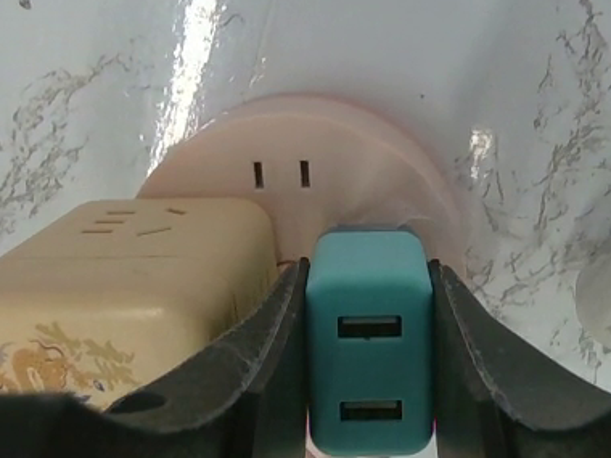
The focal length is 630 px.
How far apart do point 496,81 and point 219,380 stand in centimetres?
13.3

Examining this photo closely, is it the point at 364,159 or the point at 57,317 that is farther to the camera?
the point at 364,159

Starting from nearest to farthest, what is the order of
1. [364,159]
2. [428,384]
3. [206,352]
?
[206,352]
[428,384]
[364,159]

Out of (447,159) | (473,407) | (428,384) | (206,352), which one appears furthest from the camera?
(447,159)

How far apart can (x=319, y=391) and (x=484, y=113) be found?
0.102 m

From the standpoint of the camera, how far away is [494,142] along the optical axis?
0.615 feet

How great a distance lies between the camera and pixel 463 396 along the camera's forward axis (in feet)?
0.245

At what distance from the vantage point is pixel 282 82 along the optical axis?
0.192 meters

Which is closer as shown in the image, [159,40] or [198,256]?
[198,256]

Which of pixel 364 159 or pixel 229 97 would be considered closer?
pixel 364 159

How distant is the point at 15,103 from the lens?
0.208m

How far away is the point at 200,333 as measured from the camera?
0.126 m

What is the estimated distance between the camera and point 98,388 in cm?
13.2

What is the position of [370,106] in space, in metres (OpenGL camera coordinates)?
(0.020, 0.037, -0.190)

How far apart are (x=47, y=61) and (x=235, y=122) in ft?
0.236

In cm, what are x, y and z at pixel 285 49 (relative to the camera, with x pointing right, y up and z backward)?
(-0.6, 5.4, -18.8)

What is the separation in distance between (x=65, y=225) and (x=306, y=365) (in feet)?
0.266

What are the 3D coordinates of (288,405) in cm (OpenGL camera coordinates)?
(-0.2, -2.5, -9.1)

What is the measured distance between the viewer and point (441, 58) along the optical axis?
0.181 metres

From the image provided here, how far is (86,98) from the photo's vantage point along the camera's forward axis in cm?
20.3

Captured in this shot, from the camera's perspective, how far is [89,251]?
0.144 meters

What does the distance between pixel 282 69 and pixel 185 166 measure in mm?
43

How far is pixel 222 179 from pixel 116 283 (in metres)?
0.053
